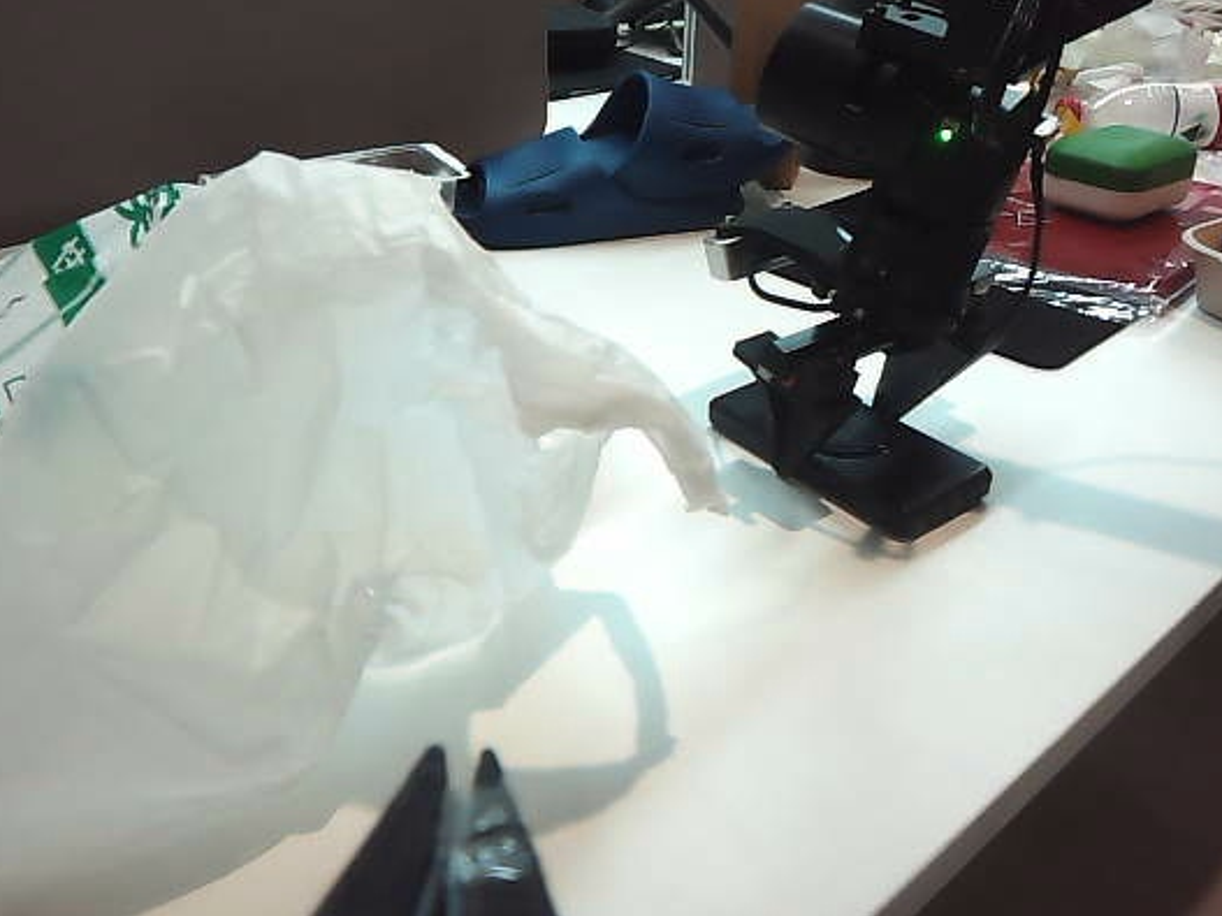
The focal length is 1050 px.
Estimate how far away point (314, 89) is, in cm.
85.1
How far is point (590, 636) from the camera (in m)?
0.449
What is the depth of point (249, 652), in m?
0.321
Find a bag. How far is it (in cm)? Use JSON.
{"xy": [195, 550], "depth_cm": 31.5}
